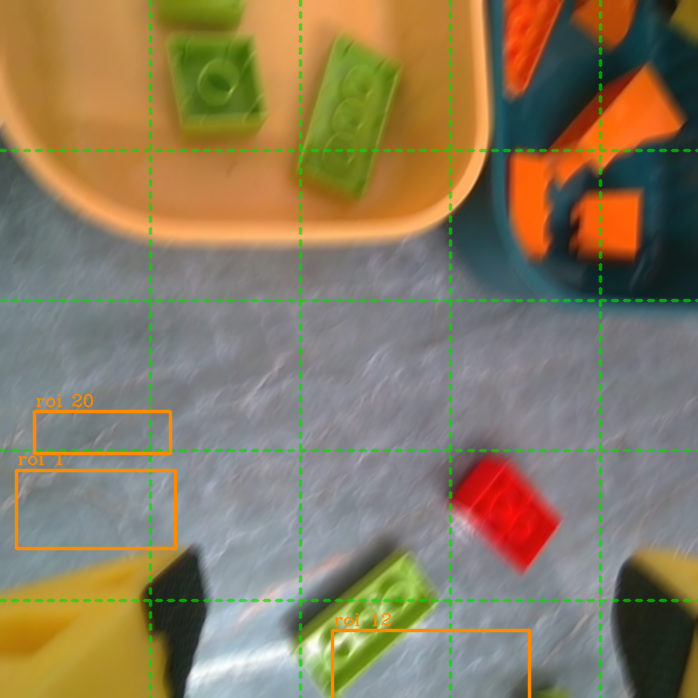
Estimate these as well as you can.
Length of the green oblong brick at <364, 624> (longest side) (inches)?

I make the green oblong brick at <364, 624> about 2.5 inches.

